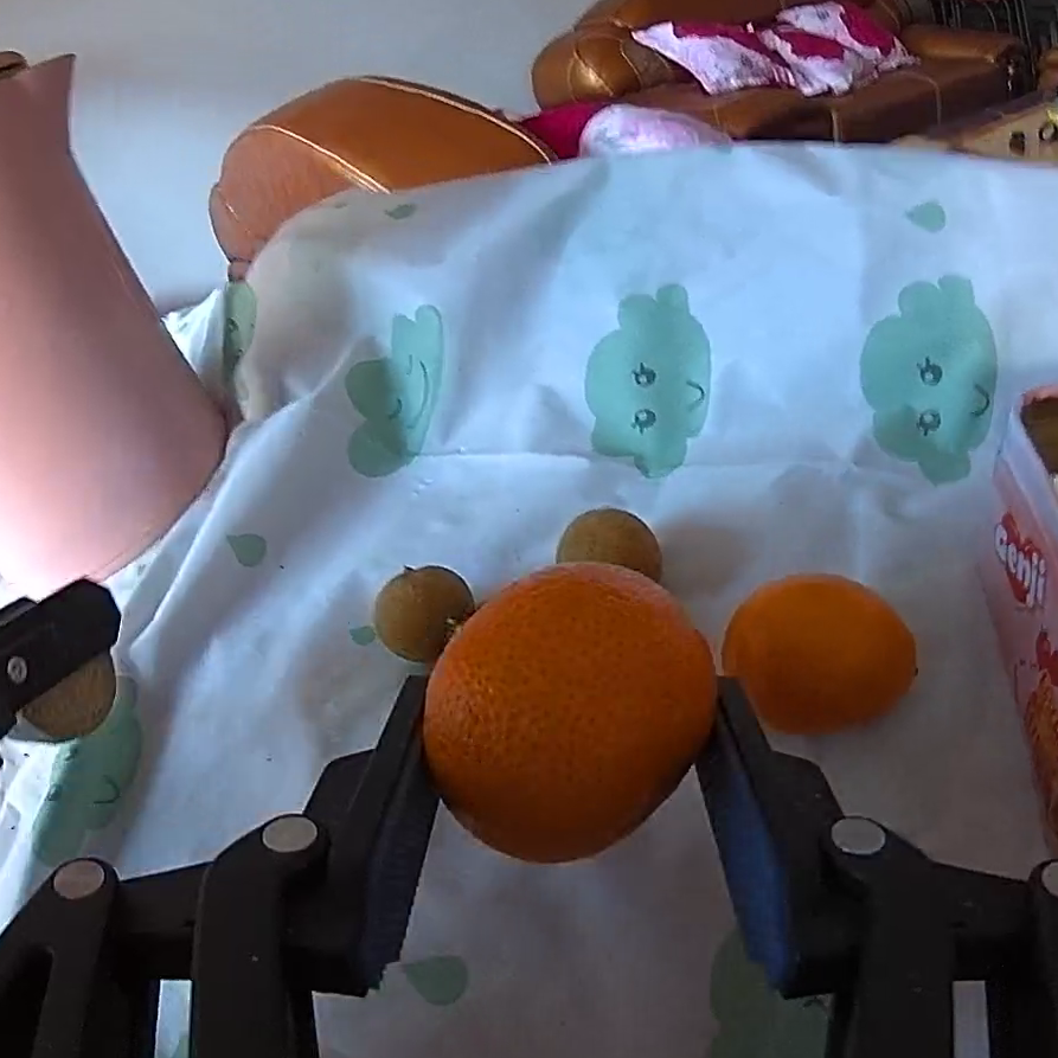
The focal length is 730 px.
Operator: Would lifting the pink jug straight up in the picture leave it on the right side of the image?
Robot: no
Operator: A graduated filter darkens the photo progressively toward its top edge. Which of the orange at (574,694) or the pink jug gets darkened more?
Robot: the pink jug
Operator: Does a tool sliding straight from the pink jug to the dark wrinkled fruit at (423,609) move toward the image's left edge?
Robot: no
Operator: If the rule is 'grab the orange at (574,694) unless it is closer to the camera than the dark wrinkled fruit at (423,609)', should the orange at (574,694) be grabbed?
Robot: no
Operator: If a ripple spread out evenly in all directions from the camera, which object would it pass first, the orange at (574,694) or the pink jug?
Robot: the orange
